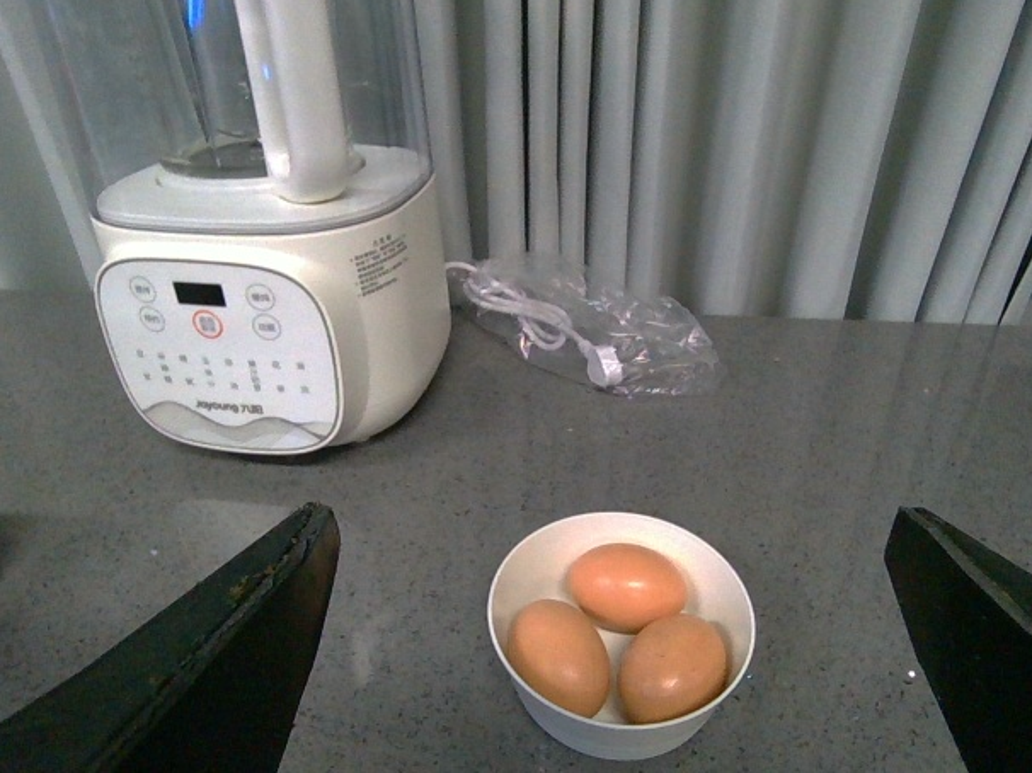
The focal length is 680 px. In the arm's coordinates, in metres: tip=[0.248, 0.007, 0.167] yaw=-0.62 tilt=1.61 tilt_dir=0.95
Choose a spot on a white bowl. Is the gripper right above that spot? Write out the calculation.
White bowl: pixel (532, 572)
Going straight down, the gripper lands: below the picture
Gap right in the picture ≈ -0.020 m
Gap up in the picture ≈ 0.173 m
Picture right, in the arm's axes = (cos(yaw), sin(yaw)) = (cos(-0.62), sin(-0.62)) = (0.814, -0.581)
Picture up, in the arm's axes = (-sin(yaw), cos(yaw)) = (0.581, 0.814)
Move = gap right * picture right + gap up * picture up = -0.020 * (0.814, -0.581) + 0.173 * (0.581, 0.814) = (0.084, 0.152) m
New position = tip + move = (0.248, 0.007) + (0.084, 0.152) = (0.332, 0.159) m
Length of the move = sqrt(0.084^2 + 0.152^2) = 0.174 m
Lined up (within 0.02 m)? 0.174 >= 0.02, so no
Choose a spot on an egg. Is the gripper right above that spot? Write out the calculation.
Egg: pixel (625, 584)
Going straight down, the gripper lands: below the picture
Gap right in the picture ≈ 0.025 m
Gap up in the picture ≈ 0.160 m
Picture right, in the arm's axes = (cos(yaw), sin(yaw)) = (cos(-0.62), sin(-0.62)) = (0.814, -0.581)
Picture up, in the arm's axes = (-sin(yaw), cos(yaw)) = (0.581, 0.814)
Move = gap right * picture right + gap up * picture up = 0.025 * (0.814, -0.581) + 0.160 * (0.581, 0.814) = (0.113, 0.116) m
New position = tip + move = (0.248, 0.007) + (0.113, 0.116) = (0.361, 0.123) m
Length of the move = sqrt(0.113^2 + 0.116^2) = 0.162 m
Lined up (within 0.02 m)? 0.162 >= 0.02, so no
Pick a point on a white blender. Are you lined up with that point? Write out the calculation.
White blender: pixel (247, 96)
Going straight down, the gripper lands: below the picture
Gap right in the picture ≈ -0.186 m
Gap up in the picture ≈ 0.357 m
Picture right, in the arm's axes = (cos(yaw), sin(yaw)) = (cos(-0.62), sin(-0.62)) = (0.814, -0.581)
Picture up, in the arm's axes = (-sin(yaw), cos(yaw)) = (0.581, 0.814)
Move = gap right * picture right + gap up * picture up = -0.186 * (0.814, -0.581) + 0.357 * (0.581, 0.814) = (0.056, 0.399) m
New position = tip + move = (0.248, 0.007) + (0.056, 0.399) = (0.304, 0.406) m
Length of the move = sqrt(0.056^2 + 0.399^2) = 0.403 m
Lined up (within 0.02 m)? 0.403 >= 0.02, so no
